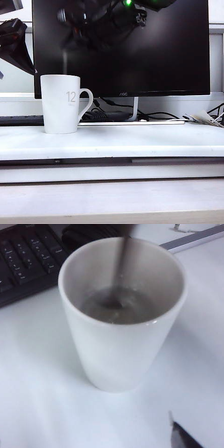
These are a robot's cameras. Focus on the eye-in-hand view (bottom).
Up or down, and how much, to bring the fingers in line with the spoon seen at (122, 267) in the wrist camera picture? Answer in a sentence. The up/down offset of the spoon seen at (122, 267) from the tool axis, in the tool frame, is 44mm up.
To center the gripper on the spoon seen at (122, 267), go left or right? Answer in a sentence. For alignment with the spoon seen at (122, 267), the direction of travel is right.
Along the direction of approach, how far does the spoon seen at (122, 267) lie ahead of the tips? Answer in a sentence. Projected onto the approach axis, the distance from the fingertips to the spoon seen at (122, 267) comes to 115mm.
